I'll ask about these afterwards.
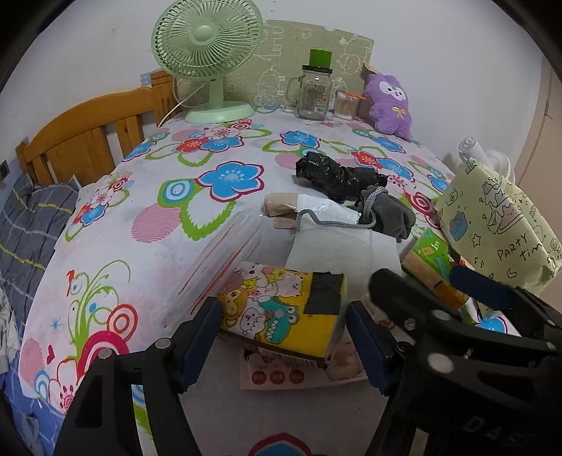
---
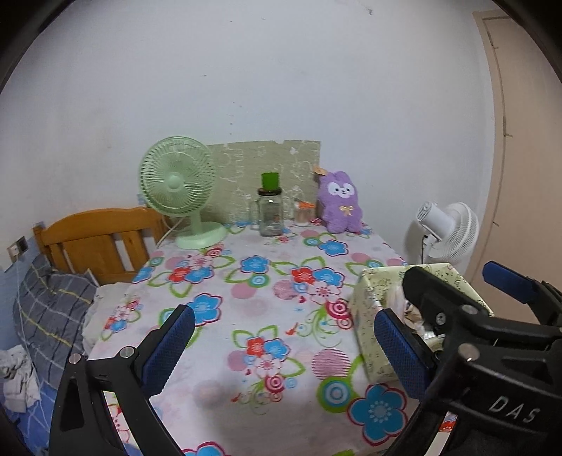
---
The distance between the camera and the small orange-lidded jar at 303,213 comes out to 69.9 cm.
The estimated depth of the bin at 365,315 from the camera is 27.9 cm.
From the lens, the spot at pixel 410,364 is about 6.7 cm away.
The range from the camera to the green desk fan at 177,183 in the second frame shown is 45.9 cm.
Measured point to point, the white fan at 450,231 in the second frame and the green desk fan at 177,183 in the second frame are 93.8 cm apart.
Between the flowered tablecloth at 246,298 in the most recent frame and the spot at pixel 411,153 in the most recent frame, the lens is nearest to the flowered tablecloth at 246,298 in the most recent frame.
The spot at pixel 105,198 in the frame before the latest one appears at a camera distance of 21.1 cm.
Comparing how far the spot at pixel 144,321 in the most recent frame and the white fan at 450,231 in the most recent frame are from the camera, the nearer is the spot at pixel 144,321 in the most recent frame.
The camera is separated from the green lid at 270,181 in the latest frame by 59.4 cm.
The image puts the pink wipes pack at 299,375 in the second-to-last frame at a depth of 10.7 cm.
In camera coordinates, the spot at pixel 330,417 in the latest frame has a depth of 20.1 cm.
